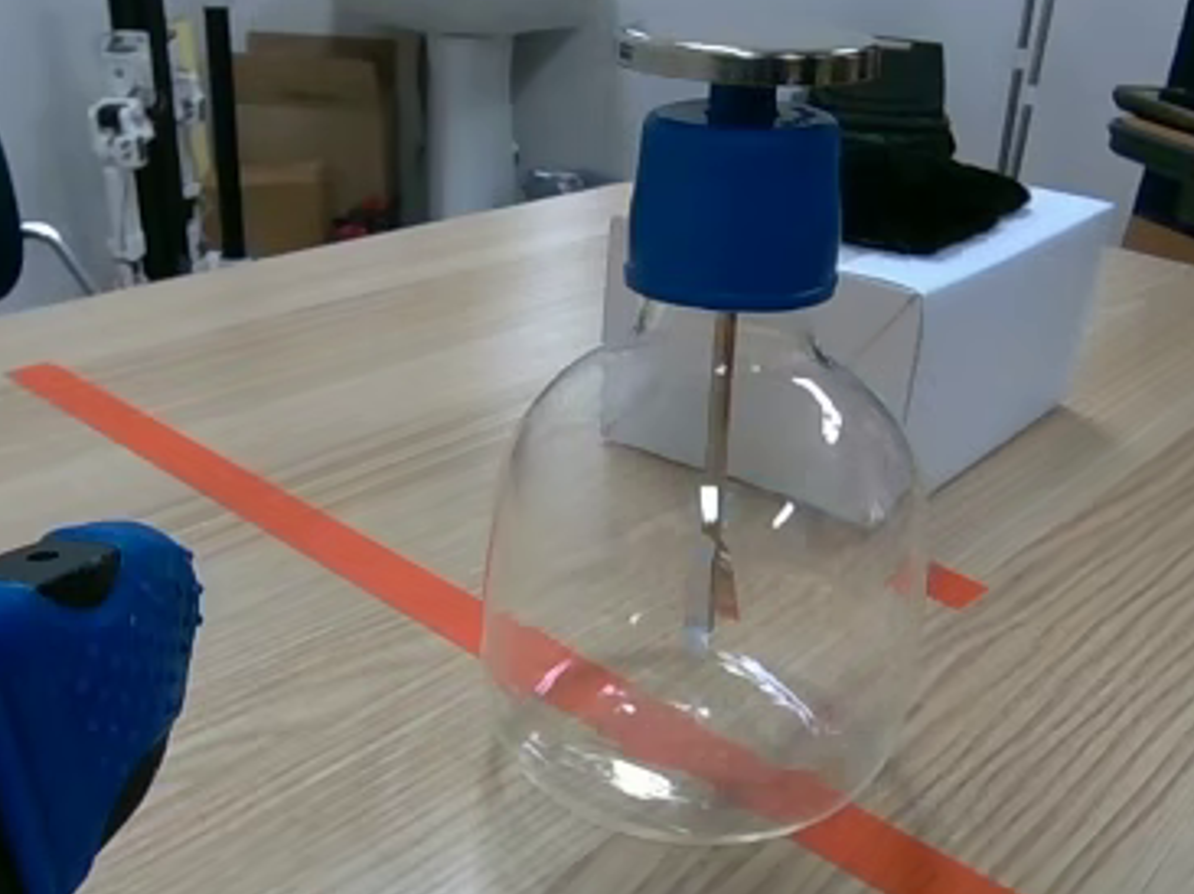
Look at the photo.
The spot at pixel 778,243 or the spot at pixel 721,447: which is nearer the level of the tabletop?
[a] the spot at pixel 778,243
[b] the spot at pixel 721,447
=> b
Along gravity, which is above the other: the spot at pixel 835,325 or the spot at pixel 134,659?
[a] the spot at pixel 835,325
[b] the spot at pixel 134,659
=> b
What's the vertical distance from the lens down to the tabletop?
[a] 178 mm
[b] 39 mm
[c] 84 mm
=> a
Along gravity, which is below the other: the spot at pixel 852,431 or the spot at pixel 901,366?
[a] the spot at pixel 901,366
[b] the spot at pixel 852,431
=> a
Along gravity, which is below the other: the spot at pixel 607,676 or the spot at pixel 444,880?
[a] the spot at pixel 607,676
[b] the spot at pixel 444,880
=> b
